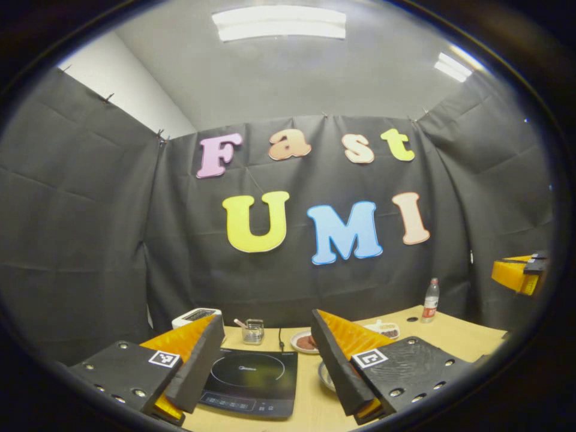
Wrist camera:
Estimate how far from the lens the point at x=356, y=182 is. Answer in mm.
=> 1041mm
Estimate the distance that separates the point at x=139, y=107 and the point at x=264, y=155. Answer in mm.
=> 1620mm
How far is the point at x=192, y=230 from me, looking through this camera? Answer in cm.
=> 96.4cm
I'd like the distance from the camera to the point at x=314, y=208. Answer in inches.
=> 39.5in
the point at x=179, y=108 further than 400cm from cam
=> nope
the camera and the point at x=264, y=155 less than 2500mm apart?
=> yep
